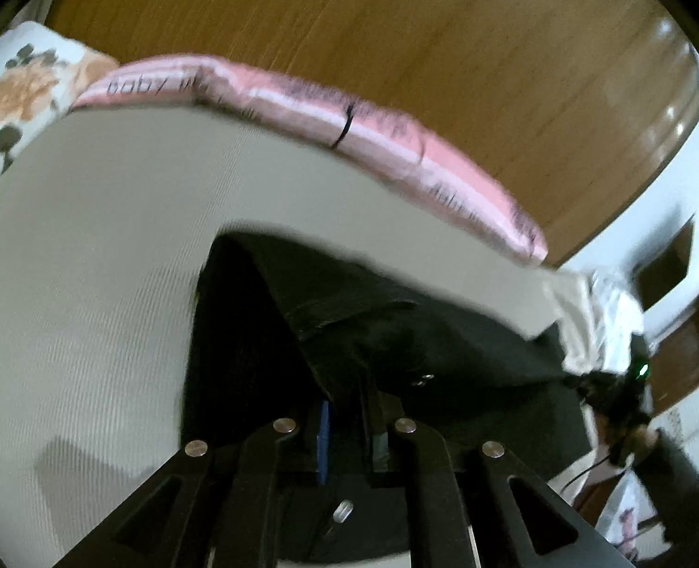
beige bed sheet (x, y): (108,258)
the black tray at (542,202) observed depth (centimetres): No black tray in view.
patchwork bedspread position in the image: No patchwork bedspread in this image.
